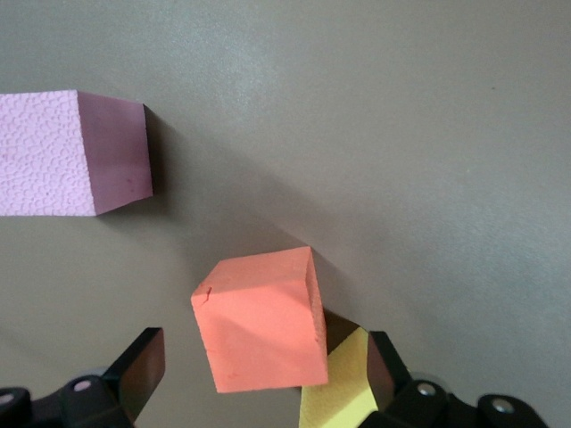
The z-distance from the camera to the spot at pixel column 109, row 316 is 256 mm.
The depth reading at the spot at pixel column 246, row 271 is 203 mm.
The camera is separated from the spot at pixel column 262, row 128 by 216 mm.
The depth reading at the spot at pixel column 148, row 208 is 235 mm.
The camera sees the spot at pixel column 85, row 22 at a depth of 214 mm.
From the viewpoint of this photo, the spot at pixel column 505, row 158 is 204 mm away.
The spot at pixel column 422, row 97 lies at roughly 202 mm from the camera.
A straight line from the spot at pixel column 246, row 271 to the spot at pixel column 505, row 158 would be 168 mm long.
